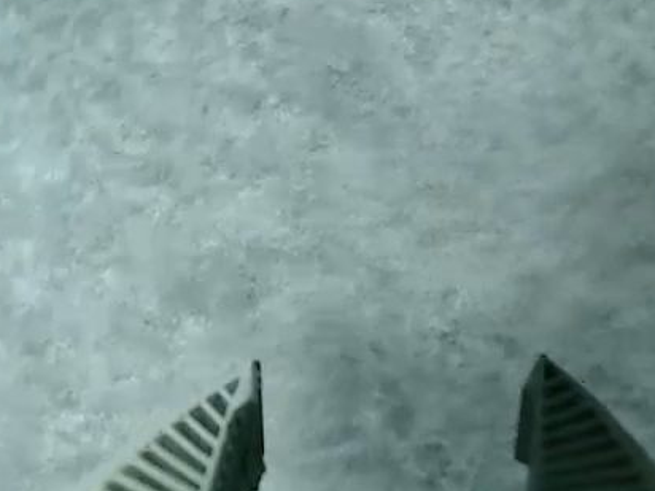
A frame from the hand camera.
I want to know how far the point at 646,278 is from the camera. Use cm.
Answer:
12.7 cm
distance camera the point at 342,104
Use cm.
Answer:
12.9 cm
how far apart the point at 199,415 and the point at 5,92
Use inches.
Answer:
2.7 in
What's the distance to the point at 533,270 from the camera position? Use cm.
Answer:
12.8 cm
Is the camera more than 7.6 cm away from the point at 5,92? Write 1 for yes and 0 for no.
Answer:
1
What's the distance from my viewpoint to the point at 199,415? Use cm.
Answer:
10.6 cm
